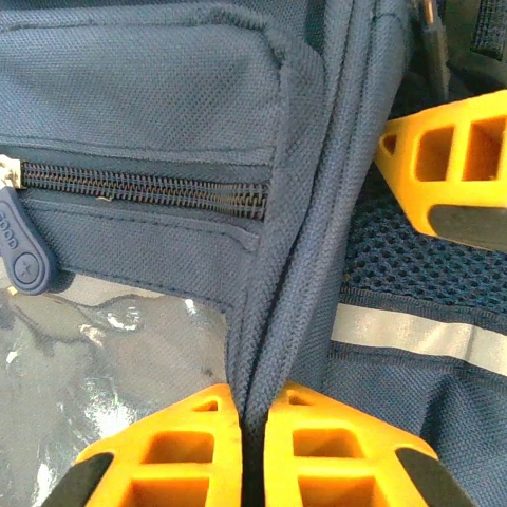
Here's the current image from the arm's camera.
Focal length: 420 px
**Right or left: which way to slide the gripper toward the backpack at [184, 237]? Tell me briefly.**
I'd say left.

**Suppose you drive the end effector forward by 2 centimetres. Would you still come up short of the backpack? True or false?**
true

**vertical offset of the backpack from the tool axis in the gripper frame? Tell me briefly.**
2.4 centimetres up in the tool frame.

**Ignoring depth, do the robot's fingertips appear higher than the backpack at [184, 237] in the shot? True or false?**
False.

